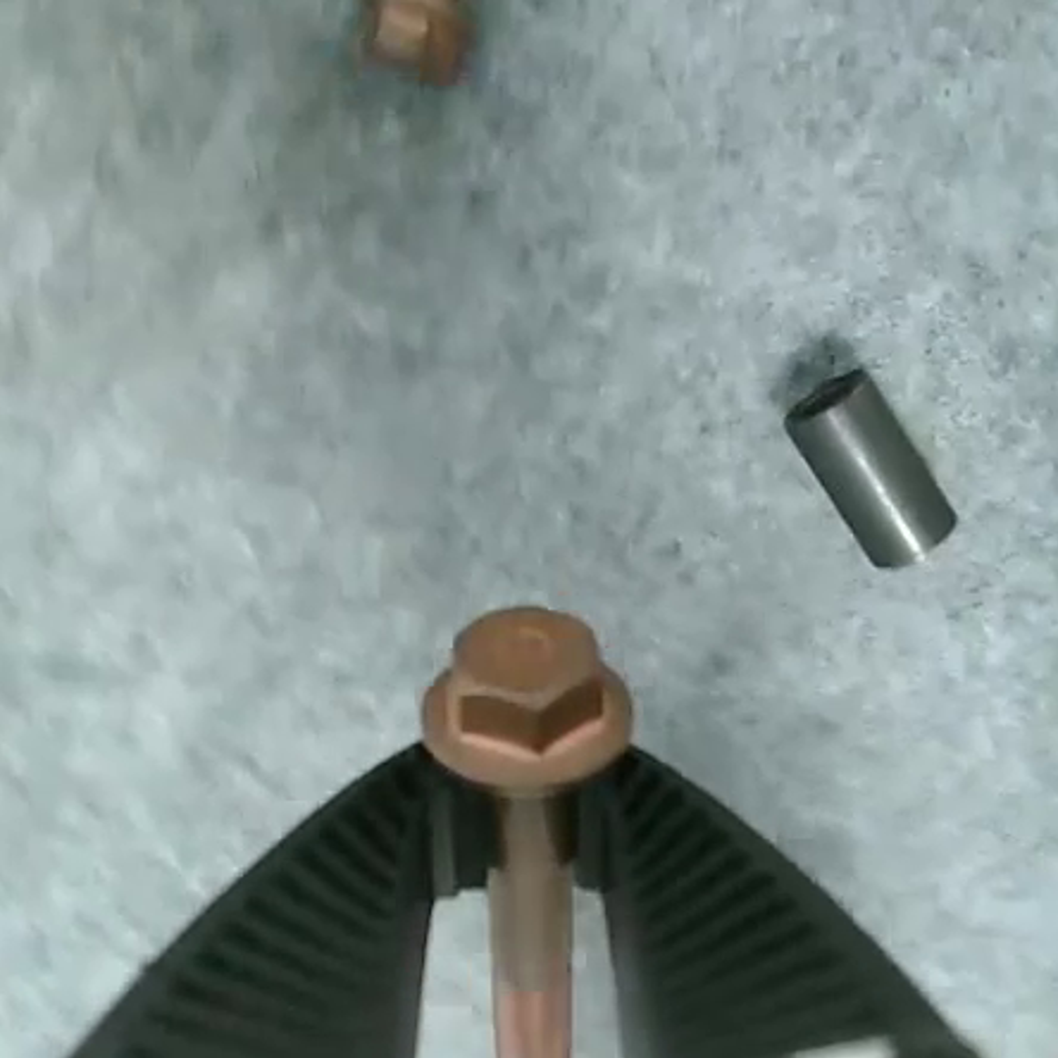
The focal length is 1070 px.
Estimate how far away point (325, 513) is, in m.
0.22
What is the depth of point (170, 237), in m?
0.20
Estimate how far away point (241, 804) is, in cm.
23.6
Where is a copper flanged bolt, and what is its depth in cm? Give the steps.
Position in the image: (420, 46)
Endpoints: (370, 42), (468, 42)
Apparent span = 468 − 370 = 98 px
Physical span ≈ 1.6 cm
Depth = focal length × physical span ÷ apparent span = 1070 × 1.6 ÷ 98 = 17.5 cm
